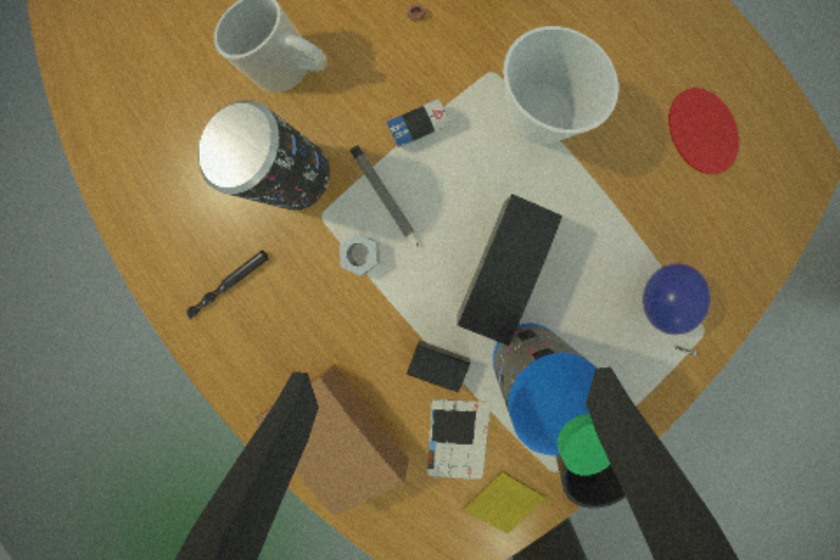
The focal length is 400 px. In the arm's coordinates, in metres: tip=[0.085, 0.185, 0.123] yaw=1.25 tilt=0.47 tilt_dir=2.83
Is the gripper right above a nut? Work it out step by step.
Nut: pixel (349, 254)
Spot straight below the gripper: (452, 309)
Error right in the image ≈ -0.089 m
Error up in the image ≈ 0.050 m
Image right, in the arm's axes = (cos(yaw), sin(yaw)) = (cos(1.25), sin(1.25)) = (0.315, 0.949)
Image up, in the arm's axes = (-sin(yaw), cos(yaw)) = (-0.949, 0.315)
Move = error right × image right + error up × image up = -0.089 × (0.315, 0.949) + 0.050 × (-0.949, 0.315) = (-0.075, -0.069) m
Goal = tip + move = (0.085, 0.185) + (-0.075, -0.069) = (0.010, 0.116) m
Distance to move = √((-0.075)² + (-0.069)²) = 0.102 m
Lined up (within 0.02 m)? 0.102 ≥ 0.02, so no
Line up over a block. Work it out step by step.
Block: pixel (438, 366)
Spot straight below the gripper: (452, 309)
Error right in the image ≈ -0.013 m
Error up in the image ≈ -0.046 m
Image right, in the arm's axes = (cos(yaw), sin(yaw)) = (cos(1.25), sin(1.25)) = (0.315, 0.949)
Image up, in the arm's axes = (-sin(yaw), cos(yaw)) = (-0.949, 0.315)
Move = error right × image right + error up × image up = -0.013 × (0.315, 0.949) + (-0.046) × (-0.949, 0.315) = (0.040, -0.027) m
Goal = tip + move = (0.085, 0.185) + (0.040, -0.027) = (0.125, 0.158) m
Distance to move = √(0.040² + (-0.027)²) = 0.048 m
Lined up before moving (within 0.02 m)? 0.048 ≥ 0.02, so no
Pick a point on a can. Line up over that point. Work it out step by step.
Can: pixel (261, 158)
Spot straight below the gripper: (452, 309)
Error right in the image ≈ -0.118 m
Error up in the image ≈ 0.112 m
Image right, in the arm's axes = (cos(yaw), sin(yaw)) = (cos(1.25), sin(1.25)) = (0.315, 0.949)
Image up, in the arm's axes = (-sin(yaw), cos(yaw)) = (-0.949, 0.315)
Move = error right × image right + error up × image up = -0.118 × (0.315, 0.949) + 0.112 × (-0.949, 0.315) = (-0.143, -0.077) m
Goal = tip + move = (0.085, 0.185) + (-0.143, -0.077) = (-0.058, 0.108) m
Distance to move = √((-0.143)² + (-0.077)²) = 0.162 m
Lined up before moving (within 0.02 m)? 0.162 ≥ 0.02, so no
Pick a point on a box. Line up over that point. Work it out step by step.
Box: pixel (347, 448)
Spot straight below the gripper: (452, 309)
Error right in the image ≈ -0.092 m
Error up in the image ≈ -0.118 m
Image right, in the arm's axes = (cos(yaw), sin(yaw)) = (cos(1.25), sin(1.25)) = (0.315, 0.949)
Image up, in the arm's axes = (-sin(yaw), cos(yaw)) = (-0.949, 0.315)
Move = error right × image right + error up × image up = -0.092 × (0.315, 0.949) + (-0.118) × (-0.949, 0.315) = (0.083, -0.124) m
Goal = tip + move = (0.085, 0.185) + (0.083, -0.124) = (0.168, 0.061) m
Distance to move = √(0.083² + (-0.124)²) = 0.149 m
Lined up before moving (within 0.02 m)? 0.149 ≥ 0.02, so no
